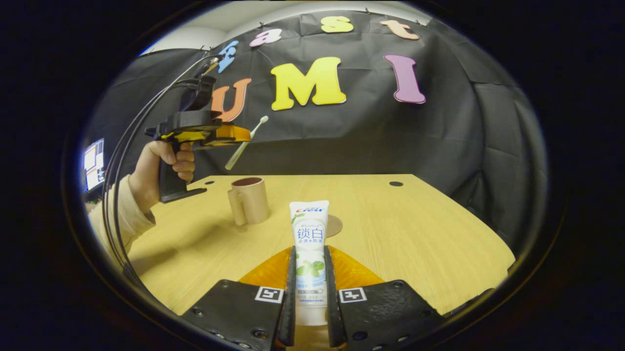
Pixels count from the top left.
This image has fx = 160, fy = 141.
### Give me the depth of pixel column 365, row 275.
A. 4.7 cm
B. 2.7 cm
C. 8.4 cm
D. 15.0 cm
C.

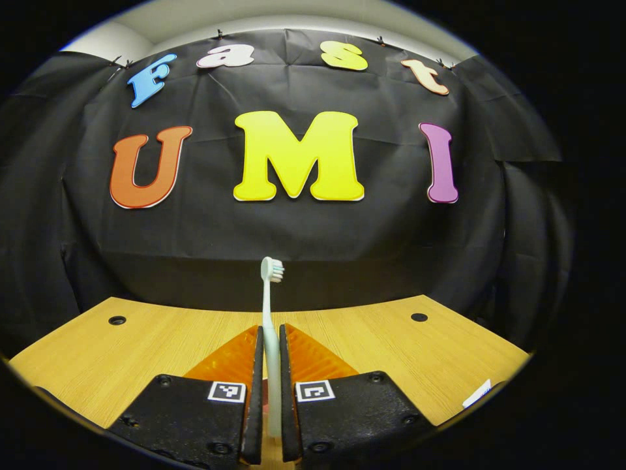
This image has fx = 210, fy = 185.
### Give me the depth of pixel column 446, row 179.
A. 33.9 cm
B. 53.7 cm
B.

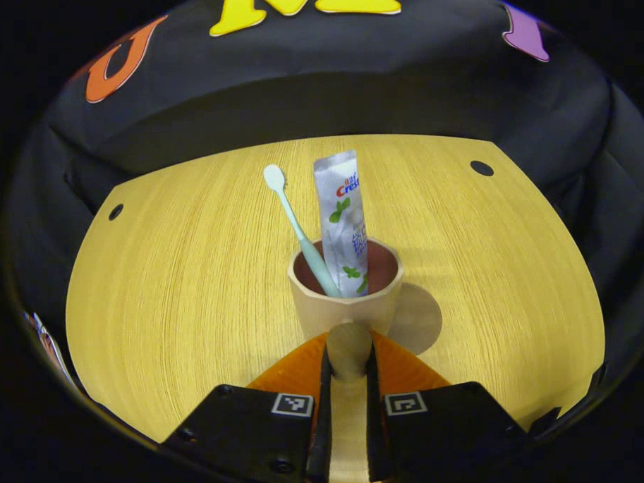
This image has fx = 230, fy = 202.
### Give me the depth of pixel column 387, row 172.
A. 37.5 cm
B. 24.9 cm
A.

